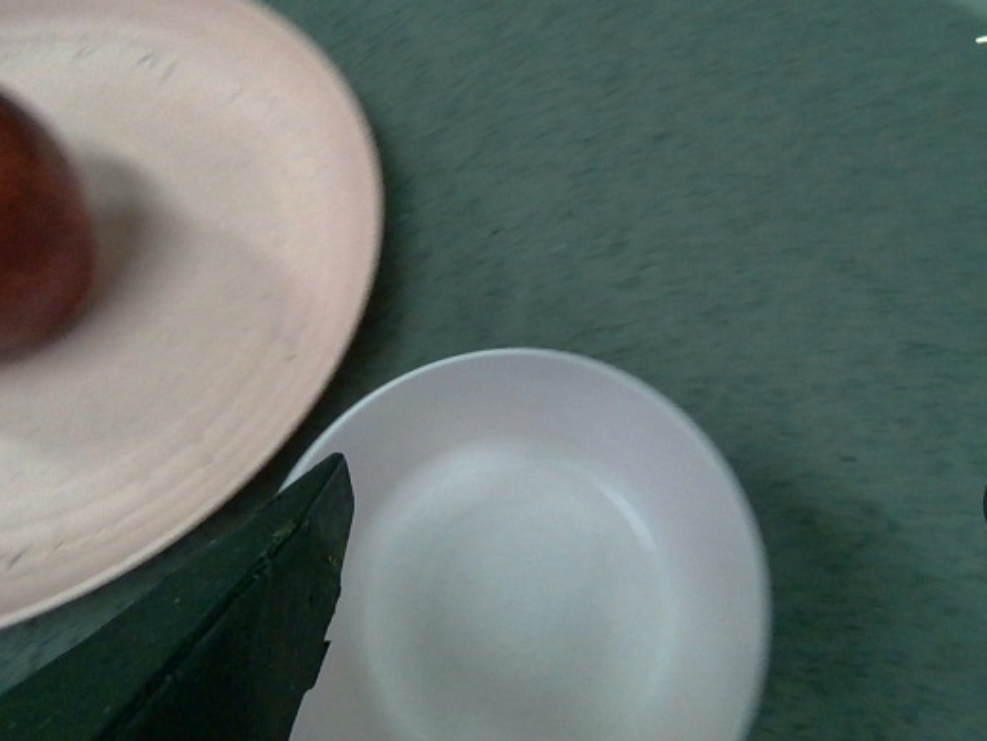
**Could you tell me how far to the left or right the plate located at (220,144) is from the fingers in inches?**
Left 5.9 in

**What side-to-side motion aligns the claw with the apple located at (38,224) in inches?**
Left 6.4 in

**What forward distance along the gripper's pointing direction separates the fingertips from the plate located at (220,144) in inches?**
7.9 in

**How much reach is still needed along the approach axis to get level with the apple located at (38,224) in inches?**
4.6 in

